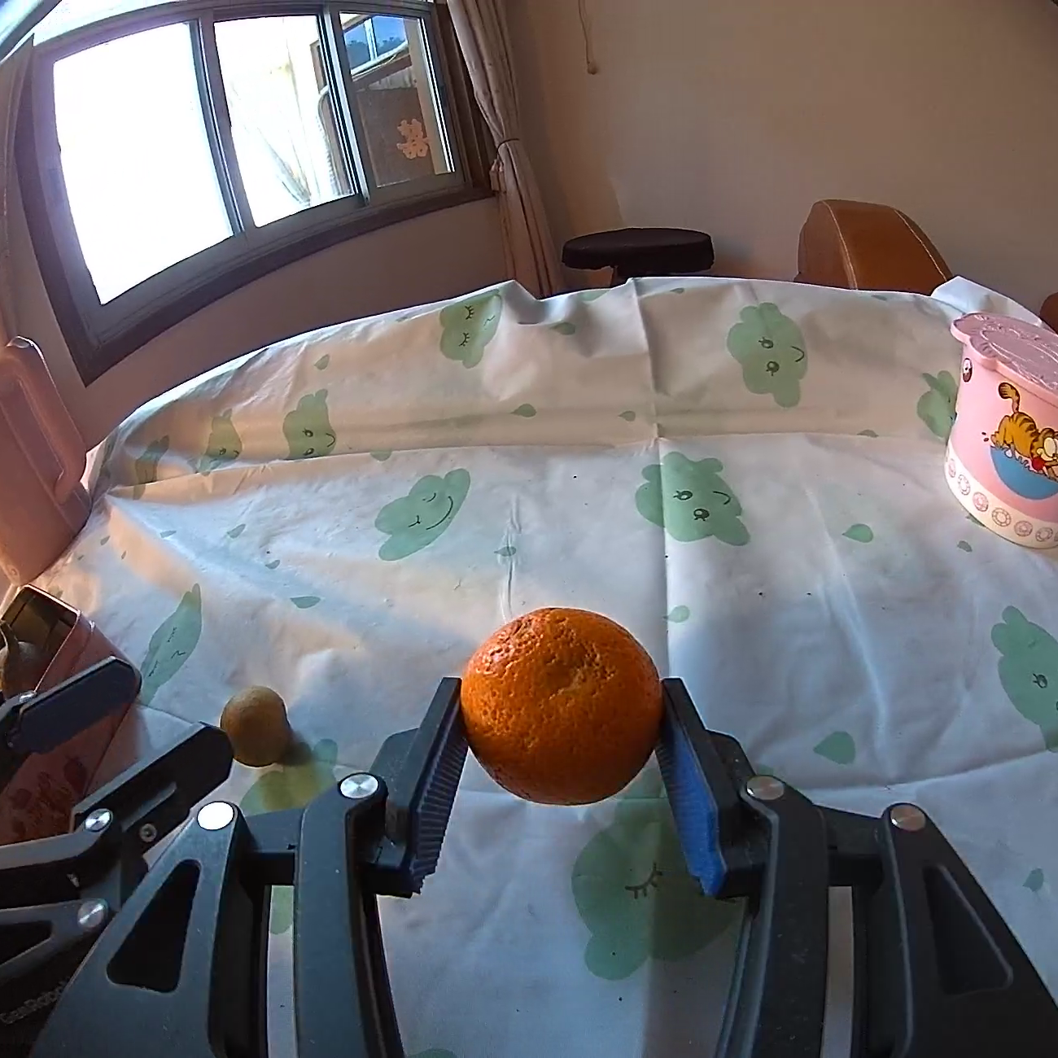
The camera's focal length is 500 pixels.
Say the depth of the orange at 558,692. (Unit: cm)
Its depth is about 9.6 cm.
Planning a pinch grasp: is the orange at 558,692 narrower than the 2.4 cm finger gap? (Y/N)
N
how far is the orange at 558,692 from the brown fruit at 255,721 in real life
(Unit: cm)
That's roughly 10.6 cm.
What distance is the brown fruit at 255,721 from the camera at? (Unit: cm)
About 13.3 cm.
